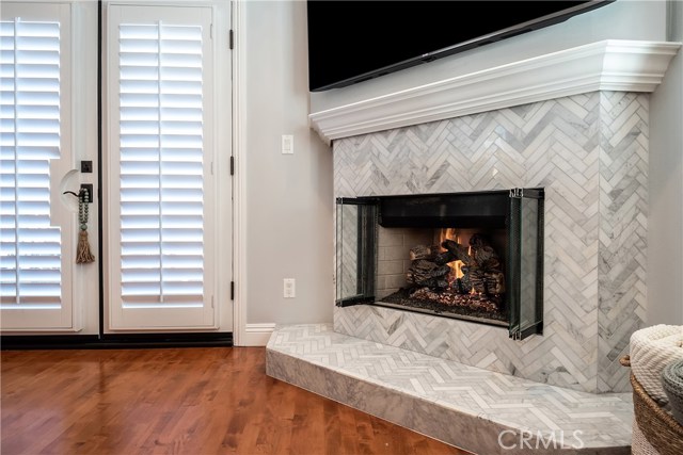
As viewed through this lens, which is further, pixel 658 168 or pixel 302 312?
pixel 302 312

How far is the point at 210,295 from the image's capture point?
2527 millimetres

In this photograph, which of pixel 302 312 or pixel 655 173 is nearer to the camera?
pixel 655 173

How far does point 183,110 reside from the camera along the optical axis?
2.50 m

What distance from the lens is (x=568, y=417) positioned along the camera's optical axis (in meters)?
1.31

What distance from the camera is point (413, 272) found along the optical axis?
88.3 inches

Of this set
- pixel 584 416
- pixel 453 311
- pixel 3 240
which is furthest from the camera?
pixel 3 240

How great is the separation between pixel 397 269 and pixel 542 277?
0.84m

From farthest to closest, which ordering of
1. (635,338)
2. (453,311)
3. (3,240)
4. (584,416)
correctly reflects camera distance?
(3,240)
(453,311)
(584,416)
(635,338)

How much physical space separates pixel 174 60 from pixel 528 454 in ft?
8.57

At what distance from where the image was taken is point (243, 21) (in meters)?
2.53

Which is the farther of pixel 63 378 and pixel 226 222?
pixel 226 222

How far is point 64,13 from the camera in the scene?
2496 millimetres

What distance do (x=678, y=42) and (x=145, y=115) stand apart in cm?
257

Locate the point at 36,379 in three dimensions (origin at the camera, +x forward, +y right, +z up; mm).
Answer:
(2041, -1500, -752)

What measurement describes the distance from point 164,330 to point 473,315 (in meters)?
1.82

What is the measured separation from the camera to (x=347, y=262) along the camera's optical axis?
2.18 meters

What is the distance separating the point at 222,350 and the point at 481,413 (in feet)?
5.43

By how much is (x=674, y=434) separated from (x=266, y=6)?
2.71 metres

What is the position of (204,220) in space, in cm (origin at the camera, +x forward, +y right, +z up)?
(252, -83, 5)

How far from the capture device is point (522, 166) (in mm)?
1632

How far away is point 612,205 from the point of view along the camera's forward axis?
4.86ft

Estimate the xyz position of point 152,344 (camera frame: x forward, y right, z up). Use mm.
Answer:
(2543, -1162, -720)
